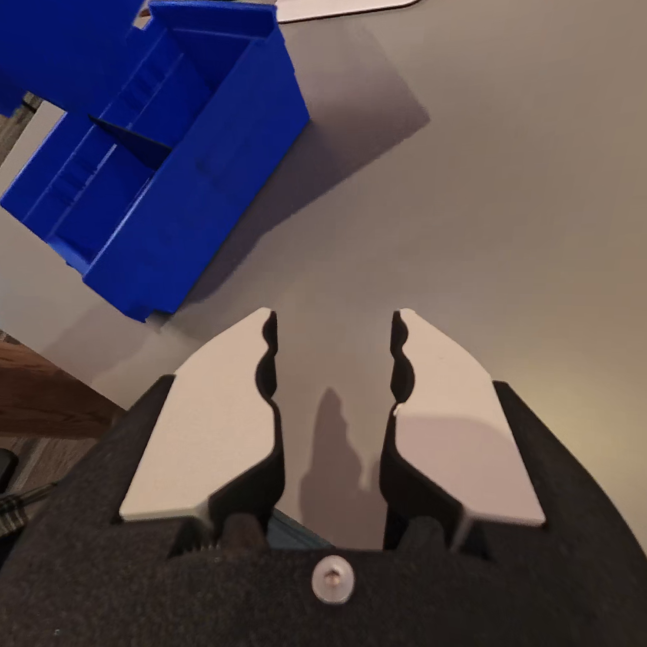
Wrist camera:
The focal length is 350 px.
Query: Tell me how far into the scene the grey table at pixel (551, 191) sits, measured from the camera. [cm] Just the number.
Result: 26.5
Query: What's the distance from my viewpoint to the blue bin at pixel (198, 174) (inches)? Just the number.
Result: 12.6
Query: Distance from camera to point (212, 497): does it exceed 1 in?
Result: yep
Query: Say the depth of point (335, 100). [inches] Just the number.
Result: 15.5
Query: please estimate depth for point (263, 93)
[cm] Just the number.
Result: 33.1
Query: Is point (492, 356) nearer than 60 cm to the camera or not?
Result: yep
